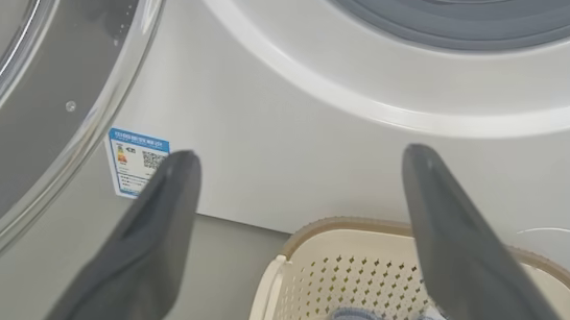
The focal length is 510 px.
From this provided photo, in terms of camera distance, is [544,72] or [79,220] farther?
[79,220]

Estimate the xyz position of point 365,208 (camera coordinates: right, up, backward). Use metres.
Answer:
(0.080, -0.048, -0.523)

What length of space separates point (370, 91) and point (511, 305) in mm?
366

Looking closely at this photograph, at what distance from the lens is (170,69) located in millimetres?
430

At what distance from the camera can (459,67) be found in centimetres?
39.7

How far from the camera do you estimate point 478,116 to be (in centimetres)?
42.3

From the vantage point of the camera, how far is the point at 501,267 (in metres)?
0.076

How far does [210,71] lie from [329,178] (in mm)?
156

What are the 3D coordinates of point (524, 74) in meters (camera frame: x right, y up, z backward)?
(0.186, 0.065, -0.389)

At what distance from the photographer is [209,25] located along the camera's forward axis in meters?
0.391

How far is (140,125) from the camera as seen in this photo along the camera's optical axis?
0.489 meters

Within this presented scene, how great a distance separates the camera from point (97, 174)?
24.48 inches

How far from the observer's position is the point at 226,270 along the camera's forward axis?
0.566m

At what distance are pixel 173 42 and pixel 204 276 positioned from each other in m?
0.260

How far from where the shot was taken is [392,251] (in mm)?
478

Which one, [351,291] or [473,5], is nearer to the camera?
[473,5]

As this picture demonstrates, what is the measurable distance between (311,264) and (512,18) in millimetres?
267

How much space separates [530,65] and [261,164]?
0.253 metres

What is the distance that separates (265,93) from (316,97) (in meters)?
0.043

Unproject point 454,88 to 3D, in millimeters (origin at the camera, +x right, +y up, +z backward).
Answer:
(138, 57, -412)
